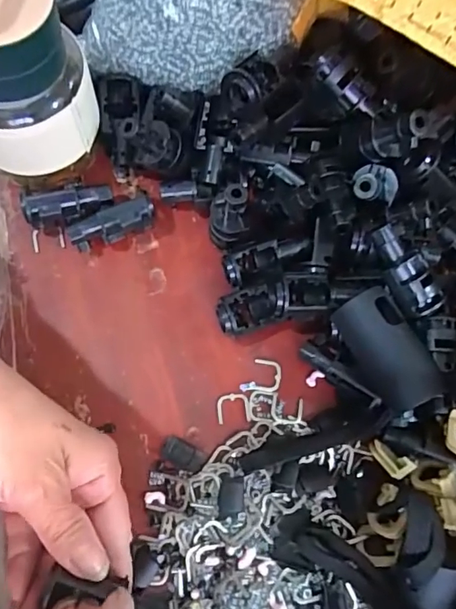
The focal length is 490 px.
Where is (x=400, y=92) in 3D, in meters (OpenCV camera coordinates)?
(0.098, -0.120, 0.288)

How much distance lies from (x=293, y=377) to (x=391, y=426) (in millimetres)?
61

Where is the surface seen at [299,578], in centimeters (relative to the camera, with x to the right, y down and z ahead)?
(3.7, 14.4, 25.0)

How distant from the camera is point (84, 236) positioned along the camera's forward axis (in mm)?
293

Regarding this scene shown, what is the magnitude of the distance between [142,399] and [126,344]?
3.5 centimetres

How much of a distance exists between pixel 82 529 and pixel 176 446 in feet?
0.246

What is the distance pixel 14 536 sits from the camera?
0.225 m

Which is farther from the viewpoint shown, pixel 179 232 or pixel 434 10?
pixel 179 232

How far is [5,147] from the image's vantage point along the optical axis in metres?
0.266

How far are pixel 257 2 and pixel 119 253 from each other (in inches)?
6.29

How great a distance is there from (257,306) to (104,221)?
10.5 centimetres

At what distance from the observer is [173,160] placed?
30.3 centimetres

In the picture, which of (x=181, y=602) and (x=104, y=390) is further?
(x=104, y=390)

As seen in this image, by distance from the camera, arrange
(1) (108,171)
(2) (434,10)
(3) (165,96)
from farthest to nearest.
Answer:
(1) (108,171), (3) (165,96), (2) (434,10)

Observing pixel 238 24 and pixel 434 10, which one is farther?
pixel 238 24

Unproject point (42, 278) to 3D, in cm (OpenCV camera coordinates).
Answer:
(-11.7, -1.6, 30.3)

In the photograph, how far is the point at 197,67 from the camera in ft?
0.964

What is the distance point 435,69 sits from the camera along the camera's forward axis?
28.1 cm

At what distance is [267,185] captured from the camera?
31.2cm

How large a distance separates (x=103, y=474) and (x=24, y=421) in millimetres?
44

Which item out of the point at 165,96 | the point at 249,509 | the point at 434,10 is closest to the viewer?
the point at 434,10

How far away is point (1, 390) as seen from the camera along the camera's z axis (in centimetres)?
20.6

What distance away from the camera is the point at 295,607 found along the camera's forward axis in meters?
0.248
